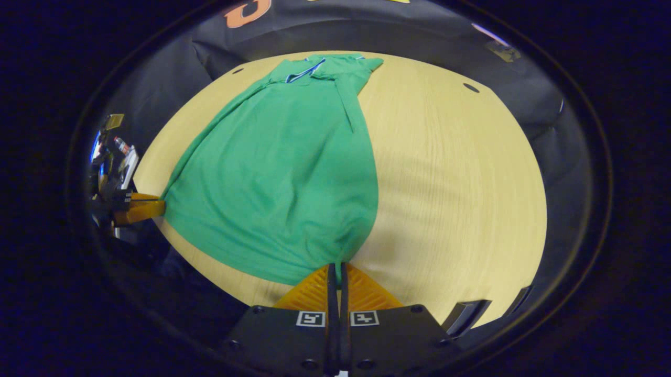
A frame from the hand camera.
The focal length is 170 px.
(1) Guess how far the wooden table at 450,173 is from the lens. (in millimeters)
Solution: about 163 millimeters
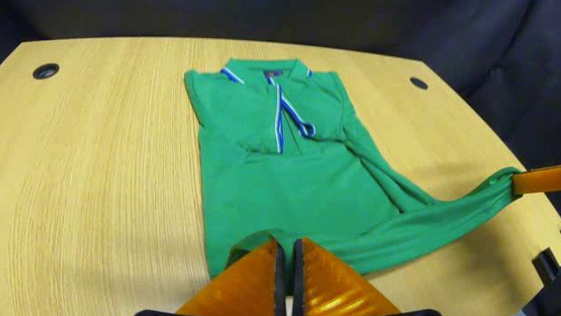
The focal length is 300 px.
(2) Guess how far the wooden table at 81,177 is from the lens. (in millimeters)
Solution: about 270 millimeters
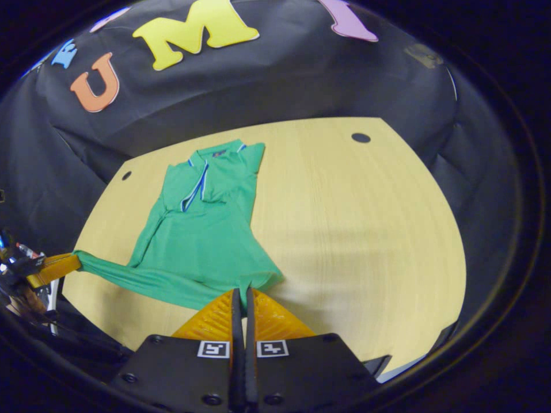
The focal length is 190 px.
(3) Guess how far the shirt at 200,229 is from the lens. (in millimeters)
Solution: about 332 millimeters
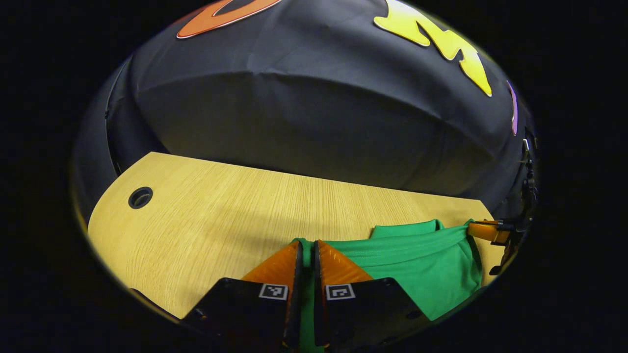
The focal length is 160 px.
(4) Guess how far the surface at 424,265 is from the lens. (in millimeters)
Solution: about 145 millimeters
